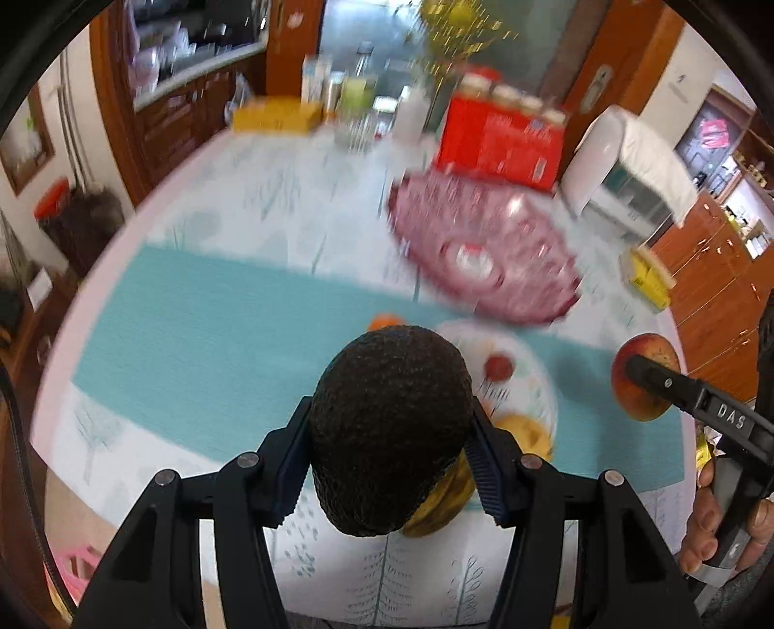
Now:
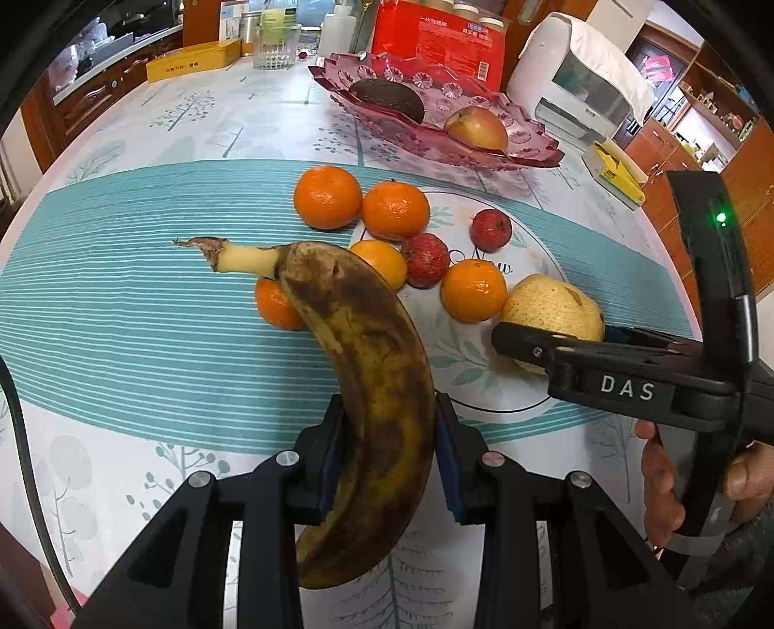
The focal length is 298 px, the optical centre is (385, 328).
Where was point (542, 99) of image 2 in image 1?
[590, 202]
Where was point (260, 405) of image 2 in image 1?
hidden
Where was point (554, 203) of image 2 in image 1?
[569, 327]
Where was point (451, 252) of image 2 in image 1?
hidden
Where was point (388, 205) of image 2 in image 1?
hidden
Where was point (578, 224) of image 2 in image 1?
[587, 345]
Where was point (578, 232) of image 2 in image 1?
[583, 354]
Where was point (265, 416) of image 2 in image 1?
hidden
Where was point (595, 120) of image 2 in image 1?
[636, 223]
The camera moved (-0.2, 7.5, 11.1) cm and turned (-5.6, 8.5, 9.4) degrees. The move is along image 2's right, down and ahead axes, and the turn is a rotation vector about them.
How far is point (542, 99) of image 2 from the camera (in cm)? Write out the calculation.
In image 1: (590, 202)
Lens distortion: too large to triangulate
Depth by eye: about 40.1 cm
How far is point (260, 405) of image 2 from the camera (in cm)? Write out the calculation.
In image 1: hidden, so can't triangulate
Depth by eye: about 13.9 cm
